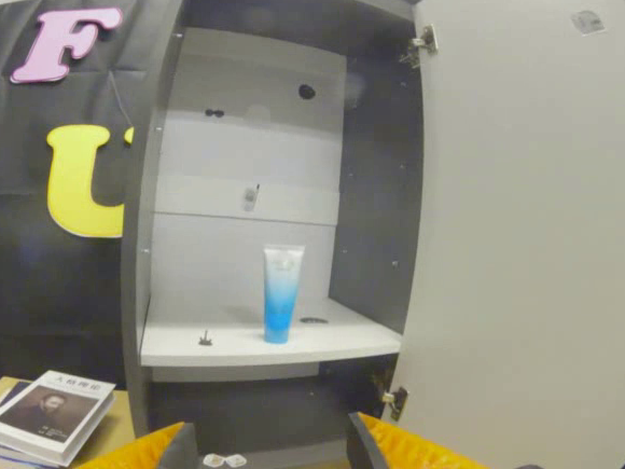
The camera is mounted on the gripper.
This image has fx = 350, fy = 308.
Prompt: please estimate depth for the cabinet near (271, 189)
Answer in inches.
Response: 27.4 in

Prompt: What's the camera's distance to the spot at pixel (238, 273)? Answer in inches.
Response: 26.6 in

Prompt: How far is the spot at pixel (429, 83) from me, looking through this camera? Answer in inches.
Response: 18.0 in

